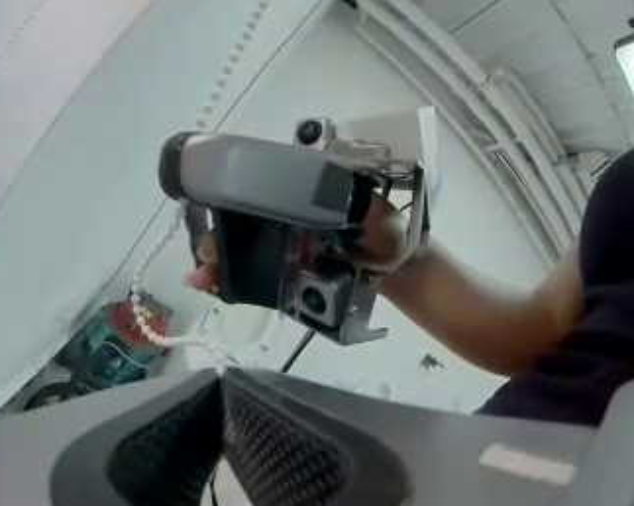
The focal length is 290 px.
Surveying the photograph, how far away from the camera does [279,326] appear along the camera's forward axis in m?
1.82

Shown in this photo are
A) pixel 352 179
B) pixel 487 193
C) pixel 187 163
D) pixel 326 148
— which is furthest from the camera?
pixel 487 193

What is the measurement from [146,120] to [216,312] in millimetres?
1319

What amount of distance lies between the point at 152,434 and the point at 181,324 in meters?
1.60

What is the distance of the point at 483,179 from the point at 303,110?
1618mm

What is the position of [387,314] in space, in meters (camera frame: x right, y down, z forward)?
(0.509, 0.437, 2.189)

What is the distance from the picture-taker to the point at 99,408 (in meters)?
0.06

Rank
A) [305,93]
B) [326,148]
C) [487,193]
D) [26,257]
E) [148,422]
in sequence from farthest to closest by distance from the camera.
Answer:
[487,193]
[305,93]
[26,257]
[326,148]
[148,422]

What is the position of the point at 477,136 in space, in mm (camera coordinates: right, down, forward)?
(1296, -862, 2236)

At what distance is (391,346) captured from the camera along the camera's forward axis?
7.384 ft

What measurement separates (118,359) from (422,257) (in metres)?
1.25

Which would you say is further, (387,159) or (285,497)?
(387,159)

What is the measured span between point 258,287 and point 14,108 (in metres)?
0.26

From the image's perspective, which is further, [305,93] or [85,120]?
[305,93]

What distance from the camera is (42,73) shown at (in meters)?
0.15

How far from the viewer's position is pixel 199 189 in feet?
0.29

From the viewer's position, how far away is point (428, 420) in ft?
0.24

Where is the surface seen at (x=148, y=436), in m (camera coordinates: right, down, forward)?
(-0.040, 0.050, 0.063)

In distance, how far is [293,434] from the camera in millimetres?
74

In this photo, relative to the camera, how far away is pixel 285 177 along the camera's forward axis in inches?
4.14

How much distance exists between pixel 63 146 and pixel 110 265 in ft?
2.87

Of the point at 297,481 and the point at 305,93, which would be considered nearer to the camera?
the point at 297,481

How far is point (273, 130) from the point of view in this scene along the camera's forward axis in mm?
1702
